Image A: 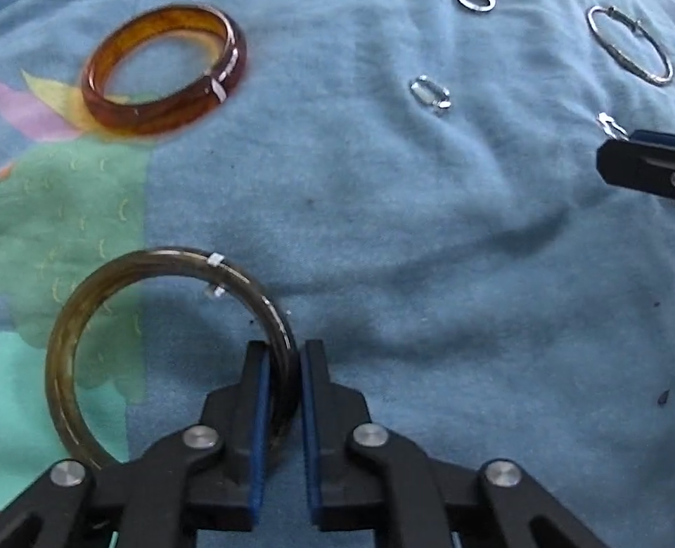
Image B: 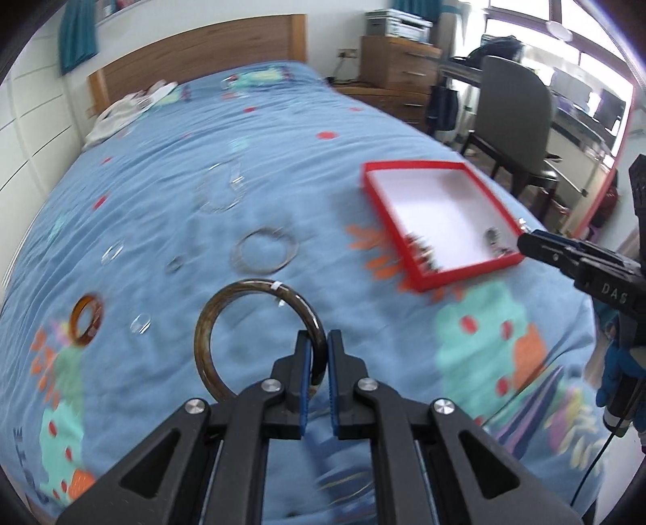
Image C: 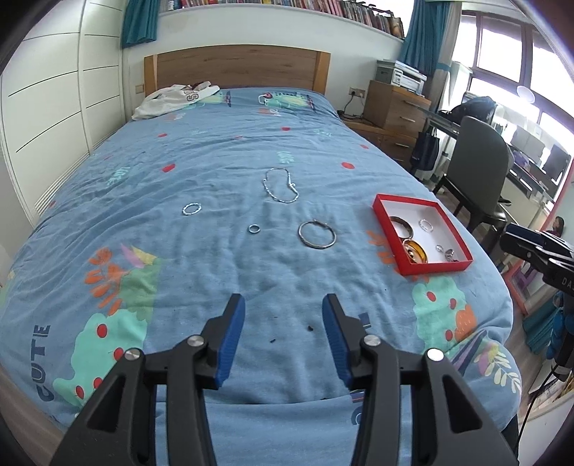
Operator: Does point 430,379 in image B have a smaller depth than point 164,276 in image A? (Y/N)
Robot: N
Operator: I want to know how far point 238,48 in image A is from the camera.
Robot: 0.157 meters
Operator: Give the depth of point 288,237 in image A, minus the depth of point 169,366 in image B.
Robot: -0.066 meters
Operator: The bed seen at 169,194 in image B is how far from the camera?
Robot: 0.359 meters
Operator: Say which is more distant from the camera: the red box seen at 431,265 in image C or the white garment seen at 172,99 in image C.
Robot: the white garment
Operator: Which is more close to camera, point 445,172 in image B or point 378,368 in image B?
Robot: point 378,368 in image B
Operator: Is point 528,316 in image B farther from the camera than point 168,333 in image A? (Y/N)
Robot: Y
